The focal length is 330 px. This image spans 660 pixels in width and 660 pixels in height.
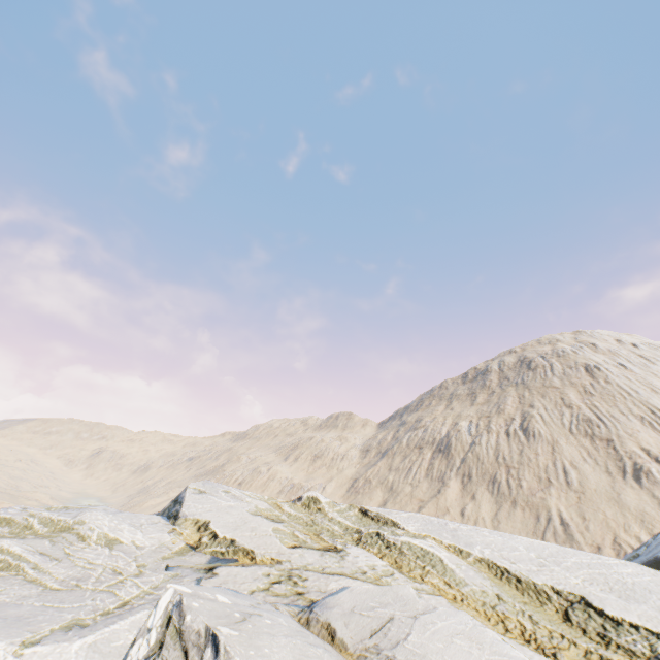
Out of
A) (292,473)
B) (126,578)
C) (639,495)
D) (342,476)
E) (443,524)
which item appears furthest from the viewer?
(292,473)

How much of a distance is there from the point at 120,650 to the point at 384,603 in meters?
5.28

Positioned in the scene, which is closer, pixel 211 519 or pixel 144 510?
pixel 211 519

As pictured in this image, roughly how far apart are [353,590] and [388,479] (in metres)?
55.1

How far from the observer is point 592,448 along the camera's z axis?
148 feet

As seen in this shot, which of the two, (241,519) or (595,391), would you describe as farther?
(595,391)

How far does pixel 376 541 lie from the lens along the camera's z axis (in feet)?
40.9

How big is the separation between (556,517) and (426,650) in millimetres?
40969

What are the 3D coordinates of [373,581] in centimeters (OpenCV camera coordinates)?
(132, 755, 992)

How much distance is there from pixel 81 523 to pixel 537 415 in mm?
62677

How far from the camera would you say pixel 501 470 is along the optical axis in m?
47.1

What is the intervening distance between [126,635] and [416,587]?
7580 millimetres

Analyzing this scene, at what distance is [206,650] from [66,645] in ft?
11.2

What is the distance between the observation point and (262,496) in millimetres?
15445

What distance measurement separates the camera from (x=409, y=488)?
174ft

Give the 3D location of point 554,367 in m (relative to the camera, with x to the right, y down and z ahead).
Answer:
(46.22, 7.76, 68.00)

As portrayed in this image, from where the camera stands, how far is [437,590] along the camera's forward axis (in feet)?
34.8

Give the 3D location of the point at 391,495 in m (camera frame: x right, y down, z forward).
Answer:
(9.88, 26.65, 53.12)

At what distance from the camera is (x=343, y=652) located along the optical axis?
20.4ft

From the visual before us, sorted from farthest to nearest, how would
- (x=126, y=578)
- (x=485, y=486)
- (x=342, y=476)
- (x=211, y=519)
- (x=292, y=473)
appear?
(x=292, y=473)
(x=342, y=476)
(x=485, y=486)
(x=211, y=519)
(x=126, y=578)

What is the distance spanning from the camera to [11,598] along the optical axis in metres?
7.42

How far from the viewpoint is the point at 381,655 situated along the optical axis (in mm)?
6070

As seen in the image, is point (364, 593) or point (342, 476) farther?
point (342, 476)
